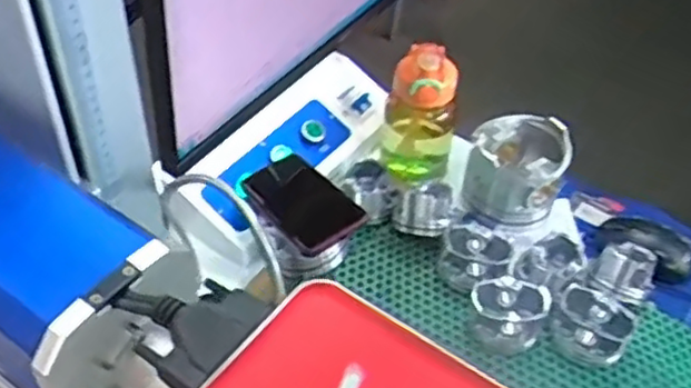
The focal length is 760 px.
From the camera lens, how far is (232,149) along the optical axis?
111.8cm

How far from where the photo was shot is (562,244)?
866mm

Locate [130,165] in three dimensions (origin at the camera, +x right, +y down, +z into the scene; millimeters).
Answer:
(-162, -22, 575)

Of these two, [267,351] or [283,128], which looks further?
[283,128]

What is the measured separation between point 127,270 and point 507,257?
20.47 inches

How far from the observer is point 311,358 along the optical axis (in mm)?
336

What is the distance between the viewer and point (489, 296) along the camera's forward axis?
798 millimetres

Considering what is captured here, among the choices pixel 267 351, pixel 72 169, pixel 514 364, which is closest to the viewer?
pixel 267 351

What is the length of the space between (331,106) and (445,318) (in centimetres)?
33.9

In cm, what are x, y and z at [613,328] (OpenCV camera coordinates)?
(27.3, 13.7, 78.0)

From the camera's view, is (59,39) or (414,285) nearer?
(59,39)

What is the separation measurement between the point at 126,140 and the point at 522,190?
513 millimetres

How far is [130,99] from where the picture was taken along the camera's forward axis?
0.539m

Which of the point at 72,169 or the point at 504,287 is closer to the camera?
the point at 72,169

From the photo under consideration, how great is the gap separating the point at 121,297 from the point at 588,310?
1.838ft

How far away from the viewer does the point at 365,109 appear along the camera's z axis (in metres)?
1.023

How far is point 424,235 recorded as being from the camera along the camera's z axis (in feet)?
2.831

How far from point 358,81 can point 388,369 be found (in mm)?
730

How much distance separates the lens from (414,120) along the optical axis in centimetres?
96.2

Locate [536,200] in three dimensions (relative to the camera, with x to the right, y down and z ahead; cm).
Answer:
(23.0, 0.8, 92.0)

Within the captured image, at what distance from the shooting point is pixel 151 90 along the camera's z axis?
0.555 metres

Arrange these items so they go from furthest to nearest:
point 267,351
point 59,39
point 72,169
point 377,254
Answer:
point 377,254
point 72,169
point 59,39
point 267,351

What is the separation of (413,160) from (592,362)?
0.358 metres
